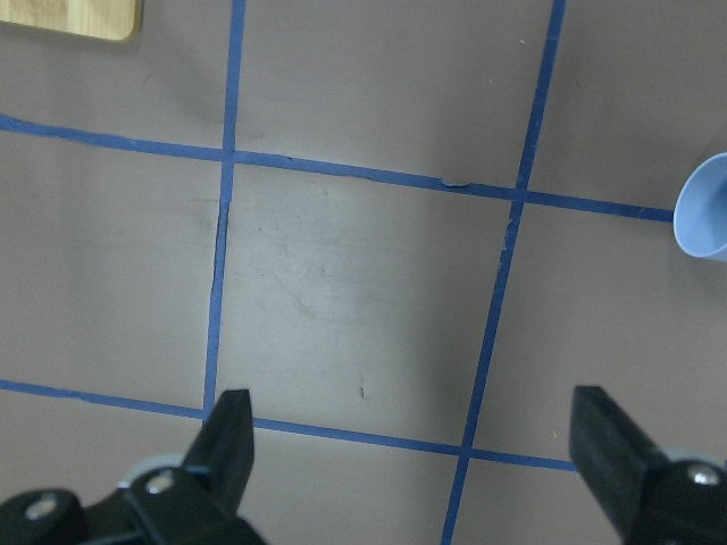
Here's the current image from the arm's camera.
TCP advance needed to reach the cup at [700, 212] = 28 cm
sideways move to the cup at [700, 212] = Right 24 cm
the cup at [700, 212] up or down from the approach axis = Up
